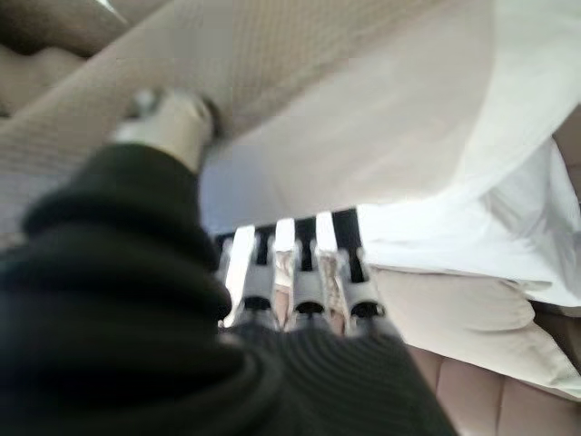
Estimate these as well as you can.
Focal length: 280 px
**For this image, determine the depth of point <519, 406>. Roughly is fine. Reply in plain English.**
I'd say 0.74 metres.

**What's the camera's distance to point <543, 405>? Roughly is fine. Reply in plain English.**
0.71 metres, roughly.

**How far apart, point to point, are point <543, 405> and point <567, 413>? Roughly is fine. Reply in plain English.**
Roughly 0.05 metres.

**quick check: point <522, 340> or point <413, 325> closer to cam? Reply in plain English.**
That's point <522, 340>.

